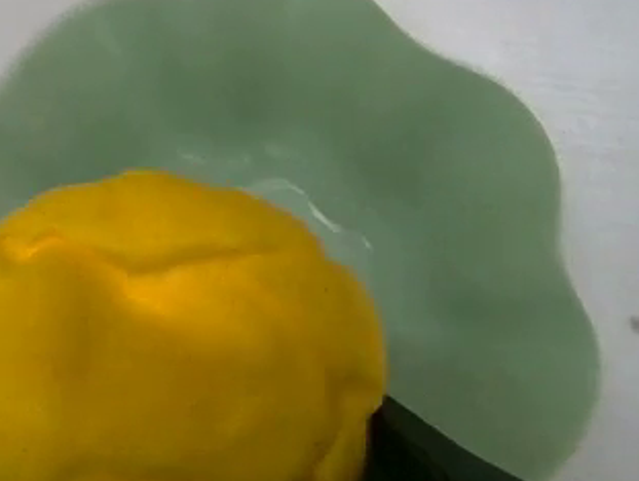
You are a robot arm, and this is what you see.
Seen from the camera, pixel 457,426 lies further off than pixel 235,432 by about 6.6 in.
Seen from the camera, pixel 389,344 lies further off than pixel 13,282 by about 7.2 in.
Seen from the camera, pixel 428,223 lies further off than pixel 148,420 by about 6.9 in.
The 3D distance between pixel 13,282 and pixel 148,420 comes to 1.0 in.
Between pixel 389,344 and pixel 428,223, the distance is 1.7 in.
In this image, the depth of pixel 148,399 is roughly 3.9 in.
